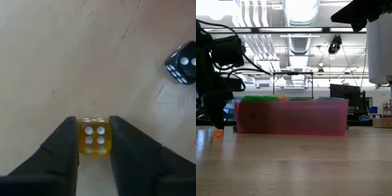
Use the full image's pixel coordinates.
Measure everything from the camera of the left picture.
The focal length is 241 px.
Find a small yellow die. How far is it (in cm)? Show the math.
Pixel: (94, 136)
Edges: (94, 118), (94, 155)
Size in the image = 155 − 118 = 37 px
Physical size ≈ 1.5 cm
Depth = focal length × physical size ÷ size in the image = 241 × 1.5 ÷ 37 = 9.8 cm
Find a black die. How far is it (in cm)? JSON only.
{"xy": [189, 64], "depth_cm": 9.5}
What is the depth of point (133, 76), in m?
0.11
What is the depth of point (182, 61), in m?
0.10
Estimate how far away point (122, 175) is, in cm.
8.4
